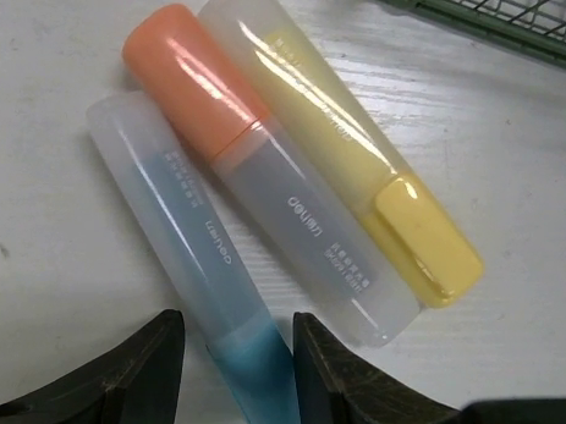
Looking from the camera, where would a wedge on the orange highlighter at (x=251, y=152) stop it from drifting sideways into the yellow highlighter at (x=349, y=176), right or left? Right
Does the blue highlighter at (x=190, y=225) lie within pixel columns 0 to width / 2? Yes
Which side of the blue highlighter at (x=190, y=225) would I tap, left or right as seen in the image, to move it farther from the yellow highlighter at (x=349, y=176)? Right
